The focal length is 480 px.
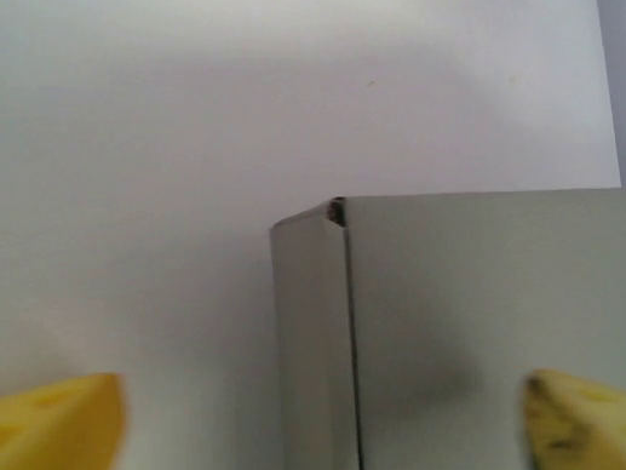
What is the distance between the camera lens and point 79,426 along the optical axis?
81 millimetres

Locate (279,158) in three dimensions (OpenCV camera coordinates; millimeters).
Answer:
(-11, -24, 150)

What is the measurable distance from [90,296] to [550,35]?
442 mm

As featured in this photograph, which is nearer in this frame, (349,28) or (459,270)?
(459,270)

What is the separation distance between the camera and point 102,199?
107 mm

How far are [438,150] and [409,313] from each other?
155 mm

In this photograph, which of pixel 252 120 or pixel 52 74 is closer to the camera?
pixel 52 74

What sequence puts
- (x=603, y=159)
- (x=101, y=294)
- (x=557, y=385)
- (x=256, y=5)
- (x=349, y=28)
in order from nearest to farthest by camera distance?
(x=557, y=385) → (x=101, y=294) → (x=256, y=5) → (x=349, y=28) → (x=603, y=159)

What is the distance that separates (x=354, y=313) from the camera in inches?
3.50

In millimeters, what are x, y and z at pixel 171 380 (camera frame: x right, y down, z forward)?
(-35, 36, 117)

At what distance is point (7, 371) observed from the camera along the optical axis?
0.299 ft

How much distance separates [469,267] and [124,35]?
0.322 ft

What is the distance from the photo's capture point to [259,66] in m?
0.147

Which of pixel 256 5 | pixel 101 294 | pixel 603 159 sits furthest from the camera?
pixel 603 159

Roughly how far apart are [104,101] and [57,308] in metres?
0.048

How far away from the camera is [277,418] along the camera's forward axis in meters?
0.141

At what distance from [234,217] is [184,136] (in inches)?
1.03

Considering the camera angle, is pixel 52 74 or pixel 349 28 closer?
pixel 52 74

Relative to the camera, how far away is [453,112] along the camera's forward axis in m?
0.248

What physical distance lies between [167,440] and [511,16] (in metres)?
0.353

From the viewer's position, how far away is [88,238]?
104mm

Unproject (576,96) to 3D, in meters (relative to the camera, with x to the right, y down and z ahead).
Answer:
(0.262, -0.138, 0.463)

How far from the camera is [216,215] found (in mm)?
130
